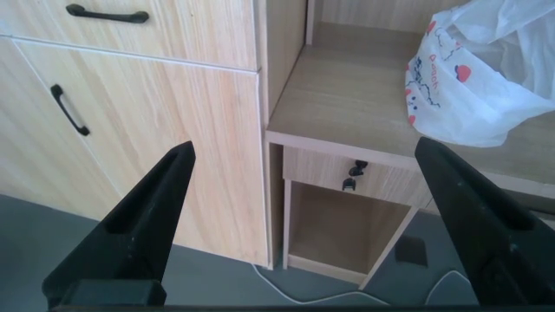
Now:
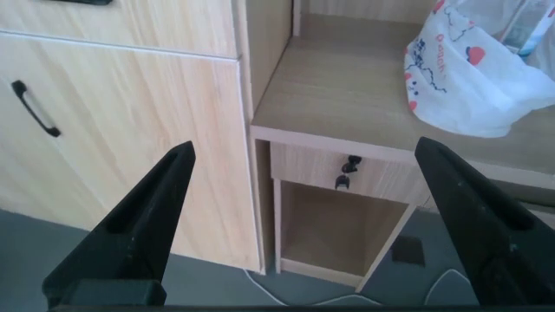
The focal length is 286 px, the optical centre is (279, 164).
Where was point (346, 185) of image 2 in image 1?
[352, 187]
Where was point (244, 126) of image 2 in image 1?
[260, 131]
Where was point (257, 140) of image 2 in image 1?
[271, 144]
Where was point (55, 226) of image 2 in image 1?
[73, 218]
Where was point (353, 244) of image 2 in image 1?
[358, 243]
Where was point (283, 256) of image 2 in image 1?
[290, 252]
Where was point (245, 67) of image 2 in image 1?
[264, 78]
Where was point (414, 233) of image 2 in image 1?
[416, 234]
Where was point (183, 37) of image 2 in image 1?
[209, 52]
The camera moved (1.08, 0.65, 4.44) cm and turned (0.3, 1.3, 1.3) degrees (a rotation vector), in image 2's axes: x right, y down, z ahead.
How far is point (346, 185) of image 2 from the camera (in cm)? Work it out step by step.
Same point in image 1: (352, 187)
Lens distortion: small
With the camera's turn undone = (352, 187) rotated by (-0.3, -1.3, -1.3) degrees = (346, 187)
Parallax in y = 187 - 185 = 2 px, too small to triangulate
Depth: about 51.2 cm
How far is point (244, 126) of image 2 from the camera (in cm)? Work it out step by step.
Same point in image 1: (260, 131)
Lens distortion: small
With the camera's turn undone = (260, 131) rotated by (-0.3, -1.3, -1.3) degrees = (253, 133)
Parallax in x = 253 - 244 = 9 px, too small to triangulate
Depth: about 47.9 cm
